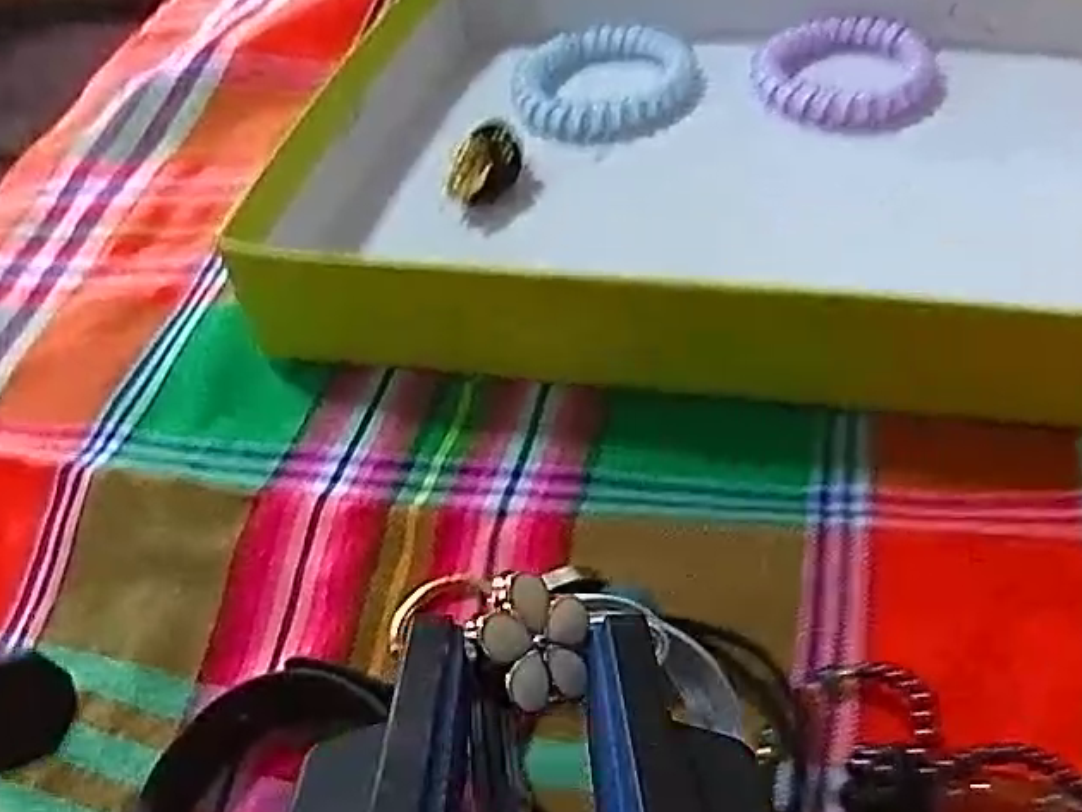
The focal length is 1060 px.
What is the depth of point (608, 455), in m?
0.205
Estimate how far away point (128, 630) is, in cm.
19.8
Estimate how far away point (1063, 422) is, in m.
0.183
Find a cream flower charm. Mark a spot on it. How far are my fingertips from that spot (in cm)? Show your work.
Where the fingertips would meet: at (525, 676), depth ≈ 12.9 cm
Cream flower charm: at (528, 630), depth ≈ 12.7 cm
Ahead = object depth - fingertip depth = 12.7 - 12.9 = -0.2 cm
Right of the fingertips ≈ 0.0 cm
Down from the fingertips ≈ -0.6 cm
Distance = √(ahead² + right² + down²) = √((-0.2)² + 0.0² + (-0.6)²) = 0.6 cm
